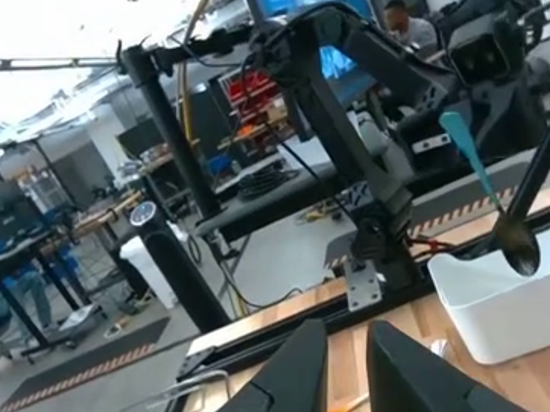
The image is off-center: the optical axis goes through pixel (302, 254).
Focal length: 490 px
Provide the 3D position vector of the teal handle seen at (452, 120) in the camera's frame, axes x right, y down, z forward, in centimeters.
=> (12.2, -10.8, 40.1)
